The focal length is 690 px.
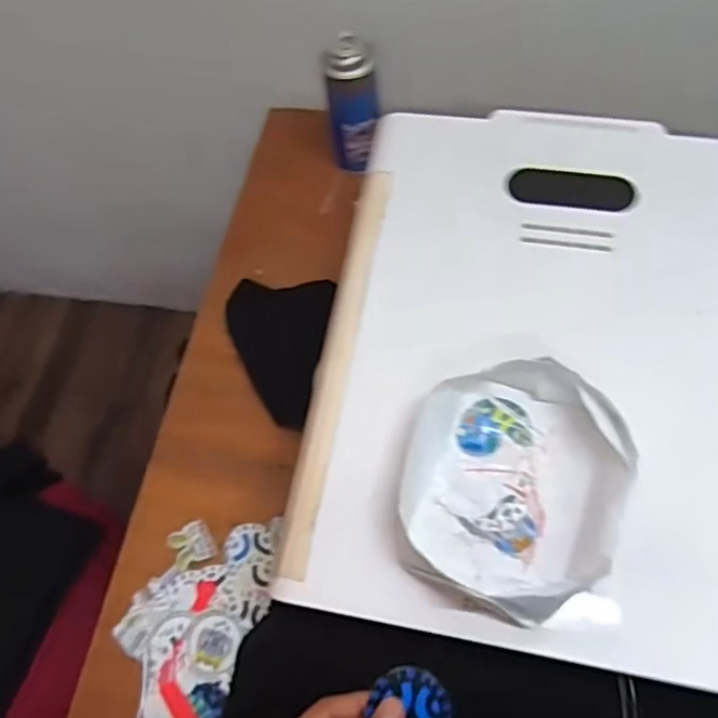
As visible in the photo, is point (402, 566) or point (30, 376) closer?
point (402, 566)

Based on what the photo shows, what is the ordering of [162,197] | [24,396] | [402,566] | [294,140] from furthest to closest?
[162,197]
[24,396]
[294,140]
[402,566]

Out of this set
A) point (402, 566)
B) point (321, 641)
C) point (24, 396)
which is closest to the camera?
point (402, 566)

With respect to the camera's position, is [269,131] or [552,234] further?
[269,131]

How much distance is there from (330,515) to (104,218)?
65.38 inches

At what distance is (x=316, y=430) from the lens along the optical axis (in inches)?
23.77

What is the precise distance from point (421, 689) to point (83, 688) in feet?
1.29

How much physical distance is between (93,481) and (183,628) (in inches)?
40.36

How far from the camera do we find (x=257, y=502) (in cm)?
75.5

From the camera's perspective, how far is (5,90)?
6.589 ft

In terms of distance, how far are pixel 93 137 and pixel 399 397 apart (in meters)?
1.69

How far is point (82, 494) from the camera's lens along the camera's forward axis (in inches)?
62.84

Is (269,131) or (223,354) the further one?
(269,131)

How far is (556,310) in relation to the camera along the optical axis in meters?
0.62

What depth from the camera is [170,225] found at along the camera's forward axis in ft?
6.71

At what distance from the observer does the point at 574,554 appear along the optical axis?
1.734 ft

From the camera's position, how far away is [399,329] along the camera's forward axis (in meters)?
0.62

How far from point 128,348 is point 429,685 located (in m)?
1.37

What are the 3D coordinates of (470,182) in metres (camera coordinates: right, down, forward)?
(0.110, -0.174, 0.682)

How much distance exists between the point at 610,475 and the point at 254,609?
37.5cm

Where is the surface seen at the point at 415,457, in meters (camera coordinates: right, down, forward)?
(0.046, 0.080, 0.563)

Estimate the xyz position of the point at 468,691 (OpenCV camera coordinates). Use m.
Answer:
(0.105, 0.317, 0.662)

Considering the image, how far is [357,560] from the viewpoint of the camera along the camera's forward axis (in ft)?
1.82
